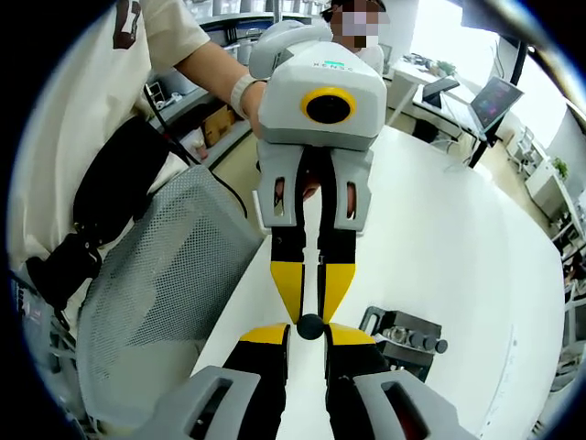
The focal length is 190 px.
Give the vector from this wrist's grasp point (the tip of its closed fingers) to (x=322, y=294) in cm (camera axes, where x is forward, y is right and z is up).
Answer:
(0.0, 1.0, 1.9)

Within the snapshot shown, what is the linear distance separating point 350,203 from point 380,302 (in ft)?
0.627

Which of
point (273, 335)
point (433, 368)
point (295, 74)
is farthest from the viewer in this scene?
point (433, 368)

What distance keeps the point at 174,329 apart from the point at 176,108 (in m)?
1.189

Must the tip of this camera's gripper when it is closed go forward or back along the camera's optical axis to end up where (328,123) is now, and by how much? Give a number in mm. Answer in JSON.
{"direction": "back", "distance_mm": 39}

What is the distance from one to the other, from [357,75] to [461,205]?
0.452m

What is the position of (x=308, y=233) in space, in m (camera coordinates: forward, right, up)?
(0.310, 0.010, -0.002)

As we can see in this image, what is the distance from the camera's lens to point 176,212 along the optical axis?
20.4cm

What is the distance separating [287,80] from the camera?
0.066m

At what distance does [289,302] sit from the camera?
12.4cm

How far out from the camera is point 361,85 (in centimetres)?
6.6

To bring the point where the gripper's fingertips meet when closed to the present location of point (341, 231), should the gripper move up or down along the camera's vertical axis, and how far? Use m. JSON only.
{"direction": "up", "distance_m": 0.062}

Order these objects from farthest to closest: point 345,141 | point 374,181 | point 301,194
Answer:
point 374,181 > point 301,194 > point 345,141

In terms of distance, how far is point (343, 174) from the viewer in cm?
13.0

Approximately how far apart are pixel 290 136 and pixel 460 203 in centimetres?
45.4

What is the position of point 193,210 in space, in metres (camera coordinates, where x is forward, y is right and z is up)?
(0.222, -0.140, 0.028)

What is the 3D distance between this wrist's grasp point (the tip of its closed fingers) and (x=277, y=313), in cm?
14.0

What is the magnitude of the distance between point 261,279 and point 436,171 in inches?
18.88

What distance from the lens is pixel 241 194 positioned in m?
1.292

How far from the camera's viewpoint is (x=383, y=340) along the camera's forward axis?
0.193 meters

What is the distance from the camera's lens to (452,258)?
0.931 feet

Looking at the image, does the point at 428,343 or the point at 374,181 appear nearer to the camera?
the point at 428,343

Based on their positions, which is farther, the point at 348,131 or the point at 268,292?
the point at 268,292

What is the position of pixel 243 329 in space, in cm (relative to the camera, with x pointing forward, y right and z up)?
(23.8, -8.2, -13.6)

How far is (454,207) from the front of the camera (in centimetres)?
34.1

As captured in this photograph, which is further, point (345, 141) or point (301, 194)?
point (301, 194)

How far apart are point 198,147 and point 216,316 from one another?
1.299 metres
